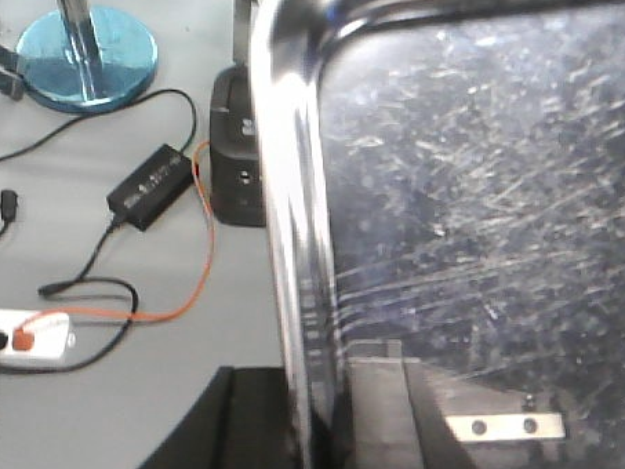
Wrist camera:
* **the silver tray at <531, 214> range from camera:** 6.8 inches
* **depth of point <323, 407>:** 4.6 inches
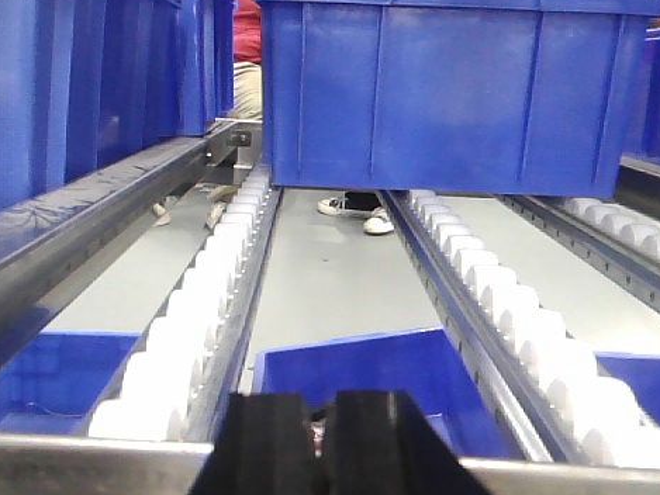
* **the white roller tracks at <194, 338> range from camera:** 11.4 inches
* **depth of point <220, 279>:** 14.3 inches
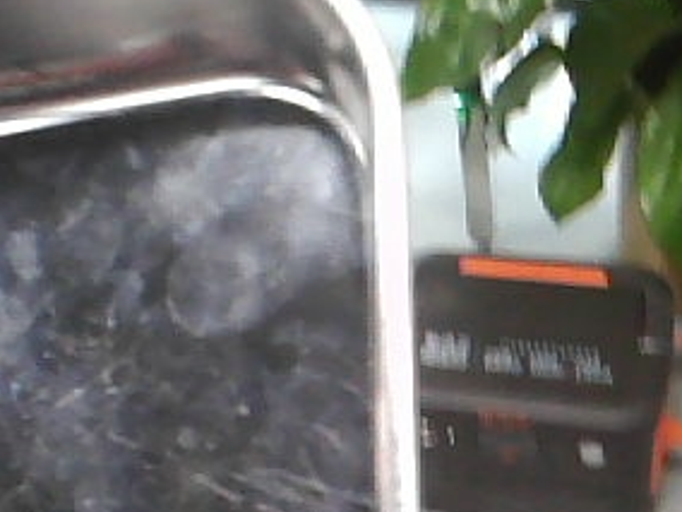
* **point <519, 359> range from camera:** 47.3 inches
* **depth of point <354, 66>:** 7.2 inches
